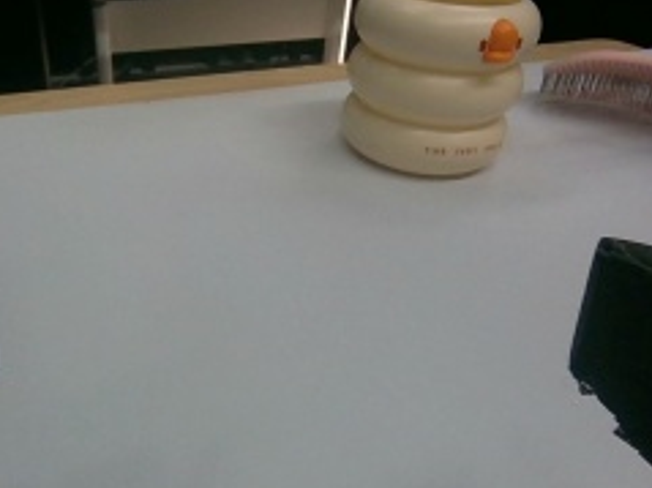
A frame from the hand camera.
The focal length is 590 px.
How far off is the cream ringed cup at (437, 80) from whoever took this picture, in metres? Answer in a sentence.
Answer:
The camera is separated from the cream ringed cup at (437, 80) by 0.336 metres.
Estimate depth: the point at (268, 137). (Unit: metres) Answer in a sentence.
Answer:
The point at (268, 137) sits 0.397 metres from the camera.
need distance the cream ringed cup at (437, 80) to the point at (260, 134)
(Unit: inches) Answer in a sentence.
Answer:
Going straight from the cream ringed cup at (437, 80) to the point at (260, 134) covers 4.9 inches.
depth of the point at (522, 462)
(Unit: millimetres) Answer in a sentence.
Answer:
Along the camera's viewing axis, the point at (522, 462) is 211 millimetres out.
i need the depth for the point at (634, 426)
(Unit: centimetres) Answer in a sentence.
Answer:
The range from the camera to the point at (634, 426) is 8.8 centimetres.
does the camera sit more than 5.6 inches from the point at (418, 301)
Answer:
Yes.
